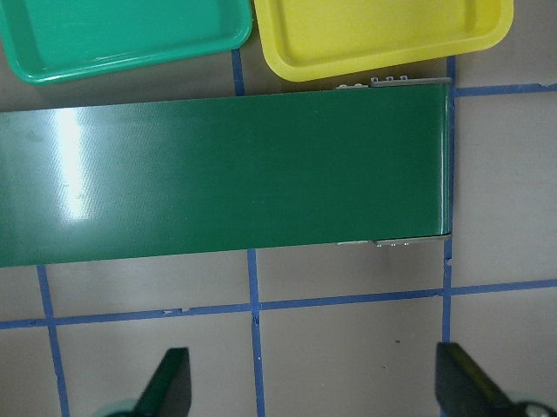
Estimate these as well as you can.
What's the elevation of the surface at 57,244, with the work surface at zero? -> 7.0 centimeters
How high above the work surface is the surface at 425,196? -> 7.0 centimeters
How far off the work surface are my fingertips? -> 31.7 centimeters
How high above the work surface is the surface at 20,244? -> 7.0 centimeters
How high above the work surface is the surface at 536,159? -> 0.0 centimeters
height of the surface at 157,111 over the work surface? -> 6.7 centimeters
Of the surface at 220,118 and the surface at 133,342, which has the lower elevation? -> The surface at 133,342
